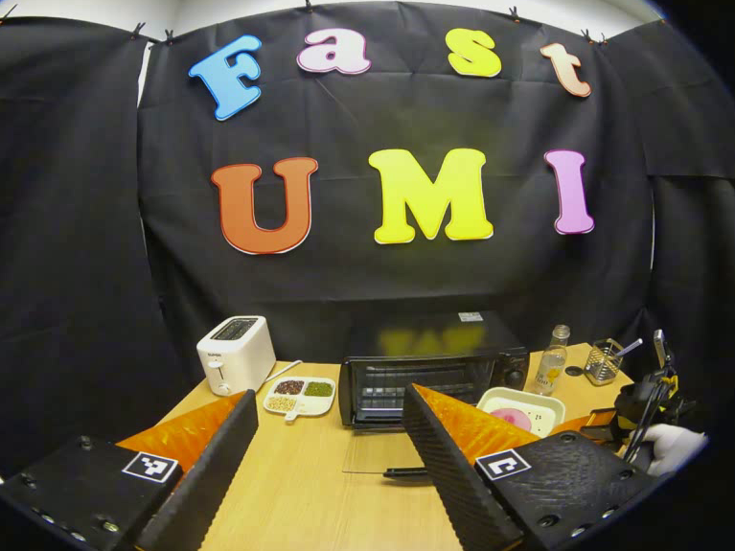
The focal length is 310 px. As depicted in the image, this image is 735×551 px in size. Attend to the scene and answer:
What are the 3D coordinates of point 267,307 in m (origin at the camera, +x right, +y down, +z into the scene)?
(-0.277, 0.103, 0.819)

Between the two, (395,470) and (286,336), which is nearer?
(395,470)

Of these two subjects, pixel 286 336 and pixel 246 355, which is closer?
pixel 246 355

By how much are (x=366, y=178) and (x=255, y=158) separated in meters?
0.320

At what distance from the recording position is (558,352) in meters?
0.525

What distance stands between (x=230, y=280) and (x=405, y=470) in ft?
2.279

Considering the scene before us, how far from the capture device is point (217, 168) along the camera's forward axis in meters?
0.741

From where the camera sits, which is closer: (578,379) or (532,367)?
(578,379)

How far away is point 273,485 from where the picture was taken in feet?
1.211

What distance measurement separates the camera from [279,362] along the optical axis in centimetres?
77.5

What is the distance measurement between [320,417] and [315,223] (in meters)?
0.547

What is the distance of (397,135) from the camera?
75.7 cm

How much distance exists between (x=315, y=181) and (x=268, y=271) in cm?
31.0

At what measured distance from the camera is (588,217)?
2.529 feet

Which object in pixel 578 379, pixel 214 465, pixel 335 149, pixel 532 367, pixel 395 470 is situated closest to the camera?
pixel 214 465

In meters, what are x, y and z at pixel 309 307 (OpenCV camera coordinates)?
(-0.158, 0.099, 0.821)

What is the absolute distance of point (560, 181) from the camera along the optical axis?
0.758 metres

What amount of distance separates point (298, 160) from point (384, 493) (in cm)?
87.4

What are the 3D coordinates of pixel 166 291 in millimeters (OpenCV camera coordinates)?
(-598, 62, 772)

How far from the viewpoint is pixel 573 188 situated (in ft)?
2.485

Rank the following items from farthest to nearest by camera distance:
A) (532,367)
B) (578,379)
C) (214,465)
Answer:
1. (532,367)
2. (578,379)
3. (214,465)

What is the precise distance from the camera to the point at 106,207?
57.2 cm

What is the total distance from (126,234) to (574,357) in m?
1.291
